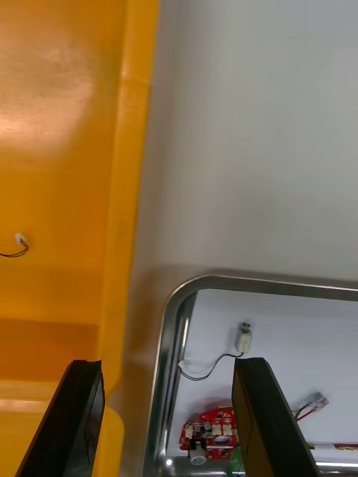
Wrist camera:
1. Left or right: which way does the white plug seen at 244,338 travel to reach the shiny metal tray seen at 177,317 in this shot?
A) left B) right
A
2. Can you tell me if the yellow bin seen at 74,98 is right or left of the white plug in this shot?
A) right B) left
B
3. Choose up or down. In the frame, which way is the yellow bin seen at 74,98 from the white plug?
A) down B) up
B
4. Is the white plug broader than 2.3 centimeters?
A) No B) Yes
A
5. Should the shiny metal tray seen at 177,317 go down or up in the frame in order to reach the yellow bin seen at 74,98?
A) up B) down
A
